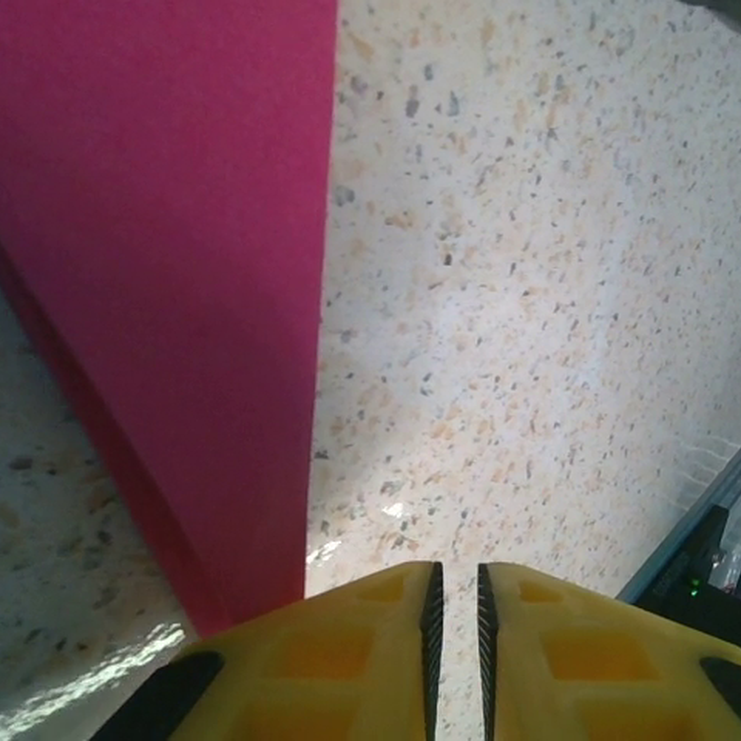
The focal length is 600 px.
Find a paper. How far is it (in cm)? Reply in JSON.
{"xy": [161, 278], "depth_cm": 6.5}
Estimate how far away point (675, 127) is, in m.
0.171
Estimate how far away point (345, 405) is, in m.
0.099
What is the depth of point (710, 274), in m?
0.240
